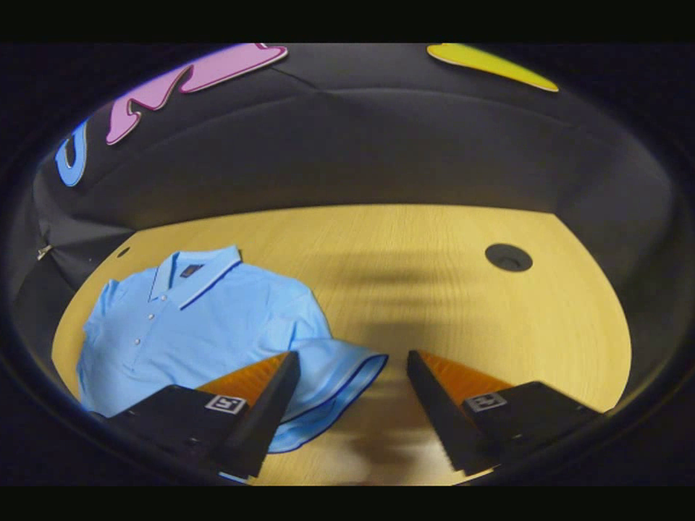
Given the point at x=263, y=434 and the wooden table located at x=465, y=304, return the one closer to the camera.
the point at x=263, y=434
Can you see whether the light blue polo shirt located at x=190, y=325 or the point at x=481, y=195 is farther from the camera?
the point at x=481, y=195
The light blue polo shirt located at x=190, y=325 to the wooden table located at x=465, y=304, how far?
29.8 centimetres
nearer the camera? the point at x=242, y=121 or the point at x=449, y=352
the point at x=449, y=352
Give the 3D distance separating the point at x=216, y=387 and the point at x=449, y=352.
16.7 centimetres
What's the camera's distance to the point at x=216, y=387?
8.1 centimetres
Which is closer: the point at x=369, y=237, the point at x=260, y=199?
the point at x=369, y=237
